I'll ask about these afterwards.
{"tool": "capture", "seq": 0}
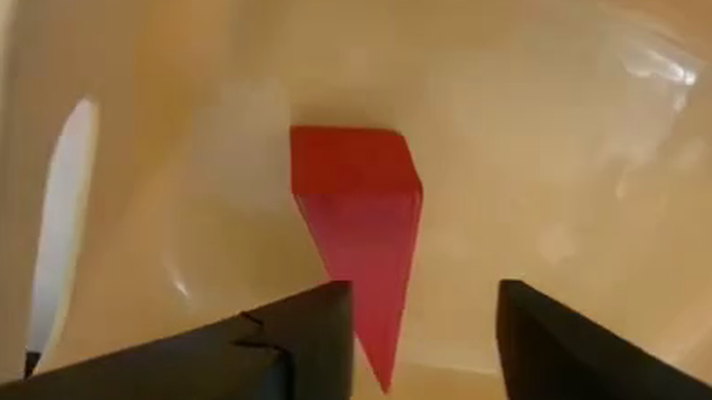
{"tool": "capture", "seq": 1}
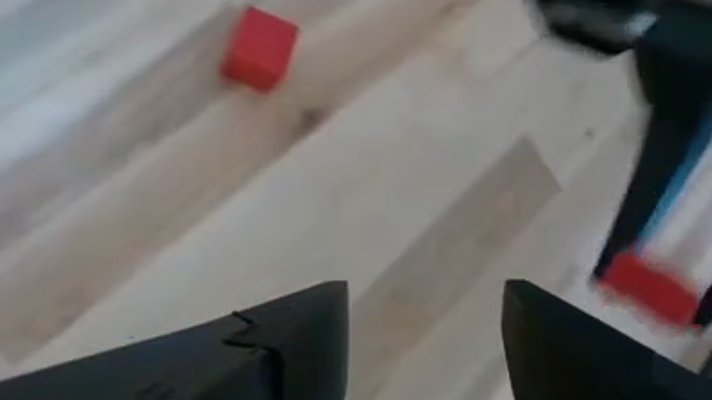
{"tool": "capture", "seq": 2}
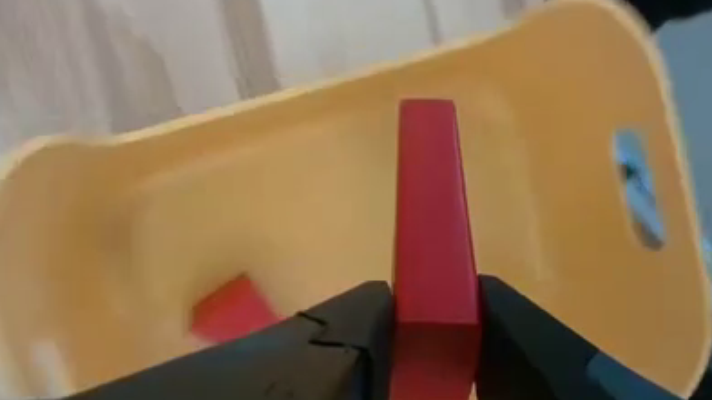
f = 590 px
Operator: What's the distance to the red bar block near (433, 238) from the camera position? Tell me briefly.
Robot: I'd estimate 10.4 cm.
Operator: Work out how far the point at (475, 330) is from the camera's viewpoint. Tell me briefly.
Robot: It's about 9.0 cm away.
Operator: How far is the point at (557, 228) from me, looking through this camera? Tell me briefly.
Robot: The depth is 25.8 cm.
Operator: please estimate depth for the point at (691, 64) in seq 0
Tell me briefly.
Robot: It's 14.7 cm away.
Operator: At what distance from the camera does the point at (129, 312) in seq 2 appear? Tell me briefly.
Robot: The camera is 22.1 cm from the point at (129, 312) in seq 2.
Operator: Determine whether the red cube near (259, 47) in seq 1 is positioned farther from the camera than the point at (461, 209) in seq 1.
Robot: No.
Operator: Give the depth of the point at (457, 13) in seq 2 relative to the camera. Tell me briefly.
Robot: I'd say 25.5 cm.
